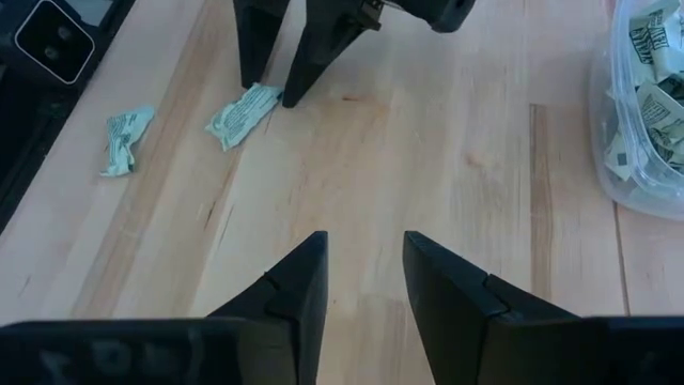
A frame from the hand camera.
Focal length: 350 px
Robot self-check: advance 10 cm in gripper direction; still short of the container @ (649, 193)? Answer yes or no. No.
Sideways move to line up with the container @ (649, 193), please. Right by 13.3 cm.
